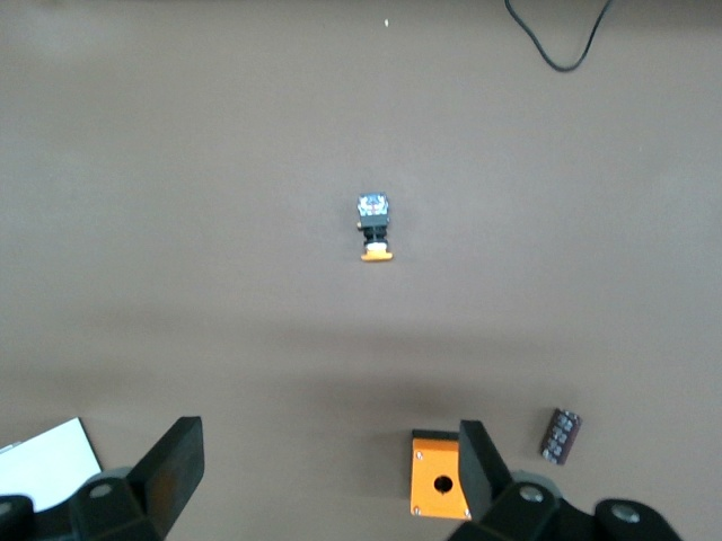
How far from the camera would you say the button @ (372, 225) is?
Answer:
20.5 in
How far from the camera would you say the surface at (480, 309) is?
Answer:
21.7 in
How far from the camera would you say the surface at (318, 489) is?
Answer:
22.6 in
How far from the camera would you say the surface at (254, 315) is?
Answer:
22.5 in
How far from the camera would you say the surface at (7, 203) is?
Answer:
23.2 in
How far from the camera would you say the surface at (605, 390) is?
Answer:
21.4 in
